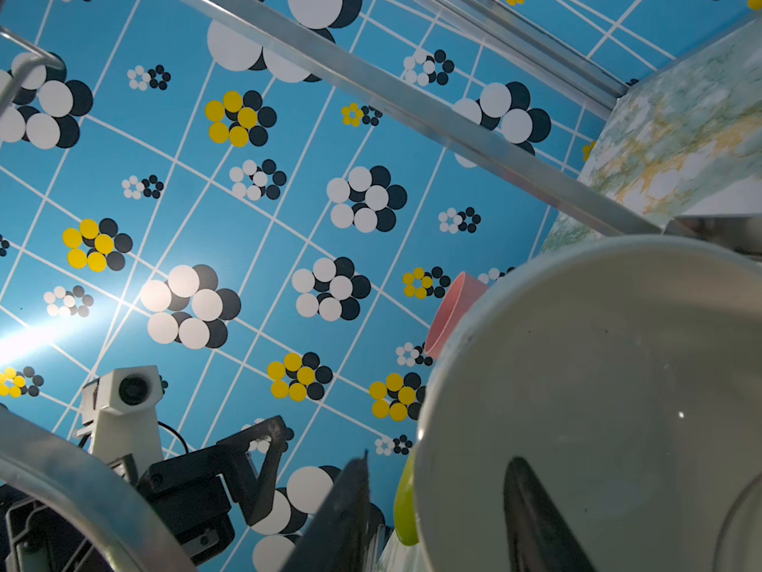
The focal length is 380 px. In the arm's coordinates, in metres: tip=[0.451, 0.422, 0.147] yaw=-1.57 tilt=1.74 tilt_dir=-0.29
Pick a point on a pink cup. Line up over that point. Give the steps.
Pink cup: pixel (466, 286)
Spot straight below the gripper: (426, 479)
Gap right in the picture ~ 0.019 m
Gap up in the picture ~ 0.236 m
Picture right, in the arm's axes = (cos(yaw), sin(yaw)) = (cos(-1.57), sin(-1.57)) = (0.001, -1.000)
Picture up, in the arm's axes = (-sin(yaw), cos(yaw)) = (1.000, 0.001)
Move = gap right * picture right + gap up * picture up = 0.019 * (0.001, -1.000) + 0.236 * (1.000, 0.001) = (0.236, -0.019) m
Goal = tip + move = (0.451, 0.422) + (0.236, -0.019) = (0.687, 0.403) m
Distance to move = sqrt(0.236**2 + (-0.019)**2) = 0.237 m
Lined up before moving (within 0.02 m)? 0.237 >= 0.02, so no
